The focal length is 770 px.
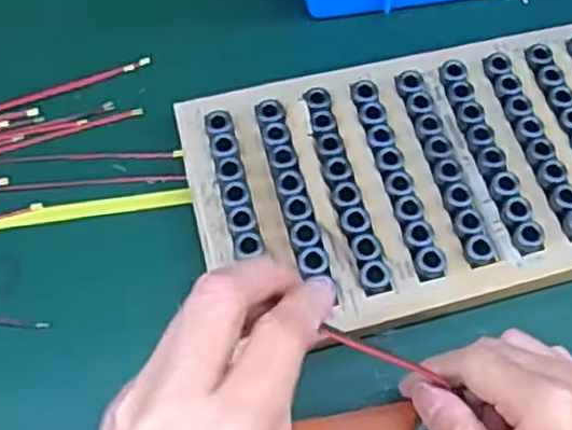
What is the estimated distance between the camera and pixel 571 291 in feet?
1.436

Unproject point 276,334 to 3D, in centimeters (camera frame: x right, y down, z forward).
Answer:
(-0.2, 4.5, 30.0)

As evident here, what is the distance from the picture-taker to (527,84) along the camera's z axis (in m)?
0.487

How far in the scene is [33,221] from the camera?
1.608 ft

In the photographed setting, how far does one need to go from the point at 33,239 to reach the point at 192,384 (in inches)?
9.32

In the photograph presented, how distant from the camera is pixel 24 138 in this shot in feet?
1.701

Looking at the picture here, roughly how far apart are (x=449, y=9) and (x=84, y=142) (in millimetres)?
275

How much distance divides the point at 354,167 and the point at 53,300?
18.7 cm

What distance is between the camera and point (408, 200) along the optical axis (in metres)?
0.451

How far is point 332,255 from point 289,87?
12.0 centimetres

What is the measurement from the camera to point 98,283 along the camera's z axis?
46.2 centimetres

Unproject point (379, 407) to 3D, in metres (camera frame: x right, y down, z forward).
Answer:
(0.053, 0.104, 0.427)

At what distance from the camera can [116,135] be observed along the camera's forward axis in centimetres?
51.9

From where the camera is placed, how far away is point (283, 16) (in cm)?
55.5

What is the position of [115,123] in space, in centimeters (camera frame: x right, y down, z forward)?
(-10.9, -6.1, 52.3)

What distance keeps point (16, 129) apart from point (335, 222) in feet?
0.726

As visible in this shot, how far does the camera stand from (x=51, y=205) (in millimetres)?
494
